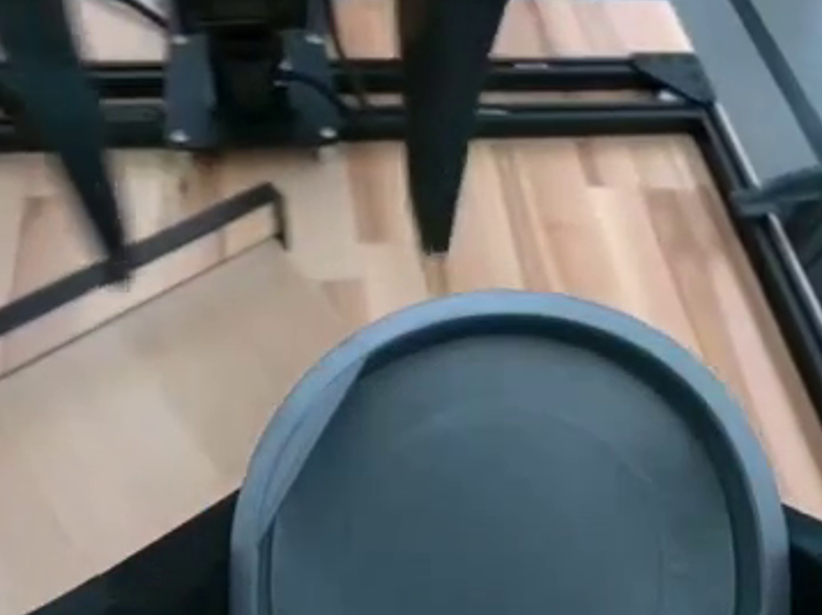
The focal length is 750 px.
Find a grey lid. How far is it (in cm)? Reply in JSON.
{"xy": [510, 547], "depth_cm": 9.6}
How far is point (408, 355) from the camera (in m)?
0.10
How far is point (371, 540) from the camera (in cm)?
9.5
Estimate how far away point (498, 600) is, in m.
0.09
